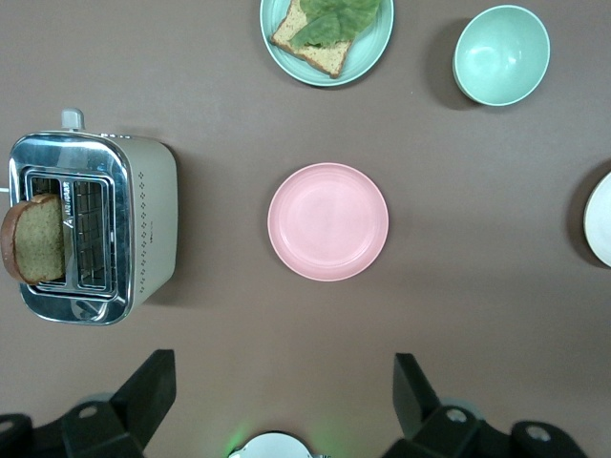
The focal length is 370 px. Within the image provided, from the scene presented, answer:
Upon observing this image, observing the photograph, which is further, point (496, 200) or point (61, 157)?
point (496, 200)

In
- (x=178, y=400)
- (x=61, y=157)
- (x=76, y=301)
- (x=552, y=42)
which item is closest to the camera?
(x=61, y=157)

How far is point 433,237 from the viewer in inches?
24.93

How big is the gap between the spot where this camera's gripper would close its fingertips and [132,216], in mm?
377

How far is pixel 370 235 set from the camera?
62.8 cm

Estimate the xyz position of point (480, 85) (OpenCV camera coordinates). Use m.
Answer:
(0.267, -0.229, 0.569)

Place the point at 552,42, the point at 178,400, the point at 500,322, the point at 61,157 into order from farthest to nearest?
the point at 178,400, the point at 500,322, the point at 552,42, the point at 61,157

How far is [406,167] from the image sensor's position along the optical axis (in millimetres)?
611

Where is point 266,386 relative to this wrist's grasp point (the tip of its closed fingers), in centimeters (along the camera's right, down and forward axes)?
(-6.8, 22.9, 53.3)

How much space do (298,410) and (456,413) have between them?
66.9cm

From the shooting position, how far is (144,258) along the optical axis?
0.506m

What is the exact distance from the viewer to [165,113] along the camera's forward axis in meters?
0.600

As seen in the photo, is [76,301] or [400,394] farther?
[76,301]

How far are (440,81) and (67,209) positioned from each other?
22.34 inches

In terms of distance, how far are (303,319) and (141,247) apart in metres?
0.307

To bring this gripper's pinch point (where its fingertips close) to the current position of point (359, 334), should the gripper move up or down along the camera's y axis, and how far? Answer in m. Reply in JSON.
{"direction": "down", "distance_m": 0.122}

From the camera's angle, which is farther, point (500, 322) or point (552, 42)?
point (500, 322)

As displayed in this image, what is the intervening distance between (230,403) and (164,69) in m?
0.605

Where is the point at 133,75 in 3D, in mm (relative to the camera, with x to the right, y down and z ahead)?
(-281, -253, 589)

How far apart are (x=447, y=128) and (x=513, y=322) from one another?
0.365m

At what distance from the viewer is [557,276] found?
64.2cm

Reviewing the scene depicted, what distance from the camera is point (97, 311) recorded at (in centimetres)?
49.1

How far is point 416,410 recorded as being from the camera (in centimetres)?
11.7

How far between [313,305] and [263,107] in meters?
0.350

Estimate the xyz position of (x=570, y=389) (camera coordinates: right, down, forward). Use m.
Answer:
(0.488, 0.292, 0.684)

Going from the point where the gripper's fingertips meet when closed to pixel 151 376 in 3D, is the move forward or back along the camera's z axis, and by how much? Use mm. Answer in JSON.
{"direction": "back", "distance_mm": 36}

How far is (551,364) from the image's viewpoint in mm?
675
